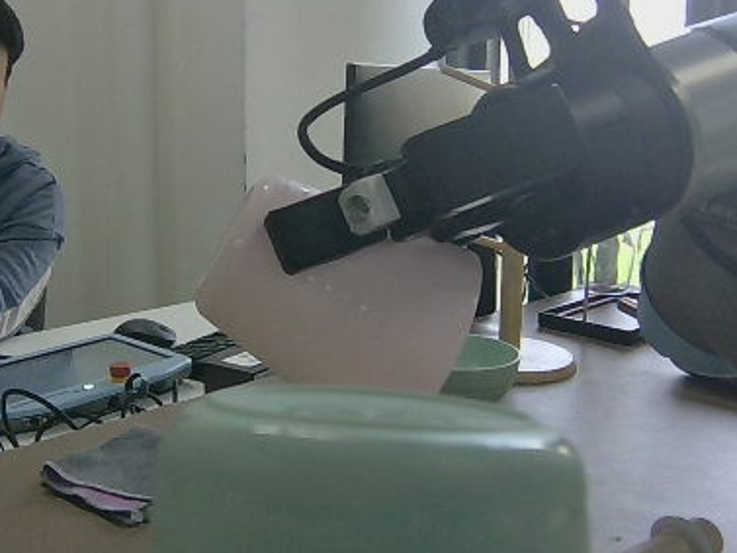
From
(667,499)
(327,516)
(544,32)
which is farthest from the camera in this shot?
(667,499)

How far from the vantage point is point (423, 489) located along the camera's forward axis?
177 mm

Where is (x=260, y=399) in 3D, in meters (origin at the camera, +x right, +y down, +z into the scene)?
(-0.022, 0.026, 0.190)

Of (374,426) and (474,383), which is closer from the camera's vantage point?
(374,426)

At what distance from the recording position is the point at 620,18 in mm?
356

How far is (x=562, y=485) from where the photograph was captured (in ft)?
0.622

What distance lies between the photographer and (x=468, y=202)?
0.286 meters

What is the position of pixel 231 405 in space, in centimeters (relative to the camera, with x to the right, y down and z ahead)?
(-2.9, 2.8, 19.4)

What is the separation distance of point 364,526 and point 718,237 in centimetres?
30.1

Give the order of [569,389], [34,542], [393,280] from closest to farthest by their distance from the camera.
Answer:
[393,280], [34,542], [569,389]

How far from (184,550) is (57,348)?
1.219m

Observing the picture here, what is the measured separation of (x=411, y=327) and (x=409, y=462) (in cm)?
11.8

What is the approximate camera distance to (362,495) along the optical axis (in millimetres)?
175

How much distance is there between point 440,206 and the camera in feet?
0.937

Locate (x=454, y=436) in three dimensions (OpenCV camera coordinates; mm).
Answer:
(17, 32, 189)

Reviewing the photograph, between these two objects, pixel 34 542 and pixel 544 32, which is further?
pixel 34 542

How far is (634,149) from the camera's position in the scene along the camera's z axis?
34.4 centimetres

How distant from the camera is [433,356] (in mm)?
296

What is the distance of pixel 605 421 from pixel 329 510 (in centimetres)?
77.7

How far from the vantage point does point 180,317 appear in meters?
1.650

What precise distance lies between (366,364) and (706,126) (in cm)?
16.2

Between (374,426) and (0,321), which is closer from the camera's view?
(374,426)

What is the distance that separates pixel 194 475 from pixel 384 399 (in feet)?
0.141
